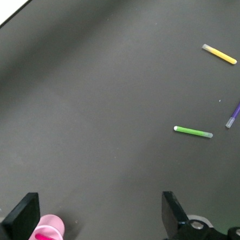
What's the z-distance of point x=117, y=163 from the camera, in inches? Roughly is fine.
Its depth is about 25 inches.

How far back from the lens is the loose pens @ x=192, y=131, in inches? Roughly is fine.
The loose pens @ x=192, y=131 sits about 27 inches away.

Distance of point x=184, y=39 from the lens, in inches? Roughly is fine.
I'd say 29 inches.

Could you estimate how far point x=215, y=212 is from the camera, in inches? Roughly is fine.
I'd estimate 26 inches.

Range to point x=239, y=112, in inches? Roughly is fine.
29 inches from the camera.

